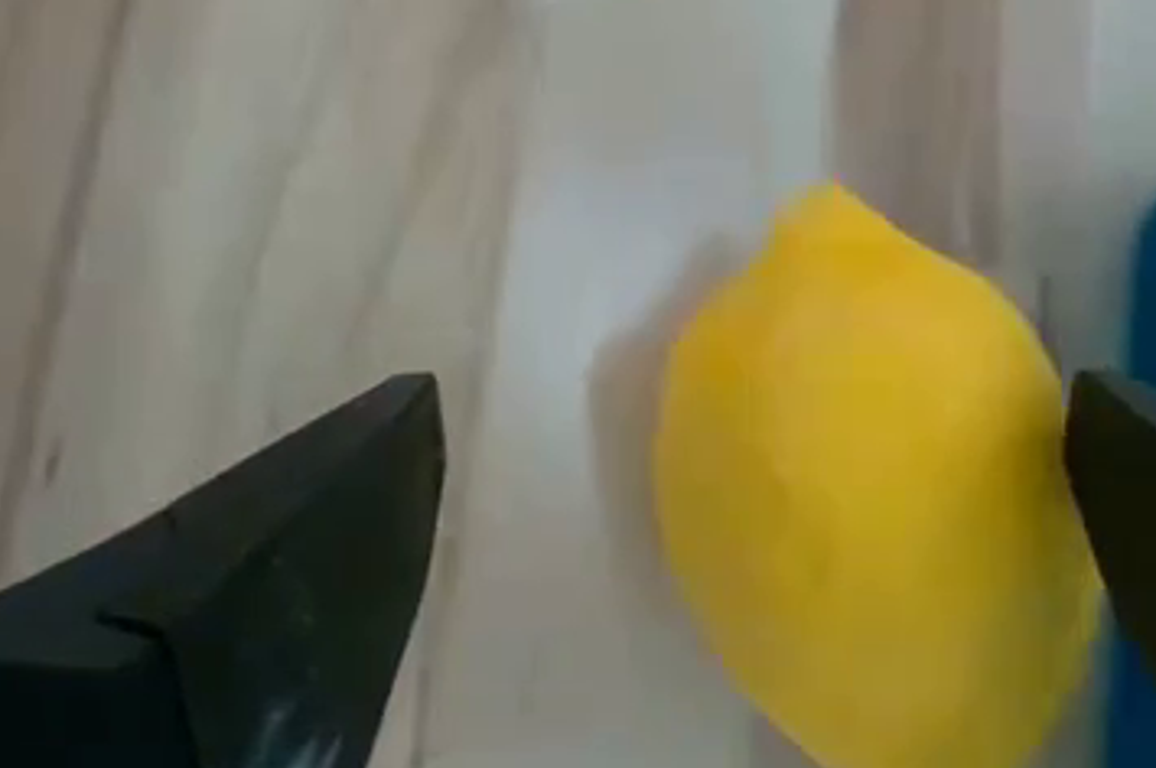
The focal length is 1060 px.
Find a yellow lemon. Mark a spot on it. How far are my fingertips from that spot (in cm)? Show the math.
Where the fingertips would meet: pixel (764, 429), depth ≈ 10.9 cm
Yellow lemon: pixel (874, 532), depth ≈ 10.8 cm
Forward = object depth - fingertip depth = 10.8 - 10.9 = -0.1 cm
Right of the fingertips ≈ 1.1 cm
Down from the fingertips ≈ 1.0 cm
Distance = √(forward² + right² + down²) = √((-0.1)² + 1.1² + 1.0²) = 1.5 cm
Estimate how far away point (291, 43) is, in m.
0.144
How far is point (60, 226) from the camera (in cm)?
13.4
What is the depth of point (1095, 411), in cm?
10.1
